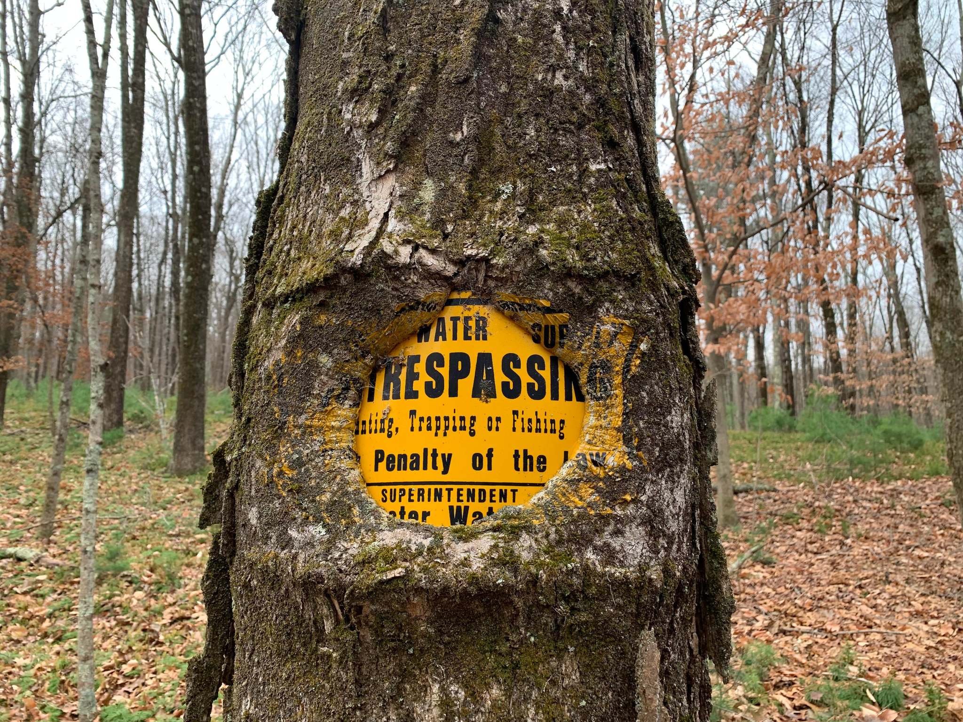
Prompt: Estimate how far the spot at 500,255 lies from the yellow metal sign at pixel 470,414 in the physical scene.
Response: About 140 mm apart.

Prompt: Estimate the camera's range to the spot at 500,255.
Response: Estimated at 653 mm.

Prompt: What's the depth of the yellow metal sign at pixel 470,414 in this frame?
Response: I'd say 655 mm.

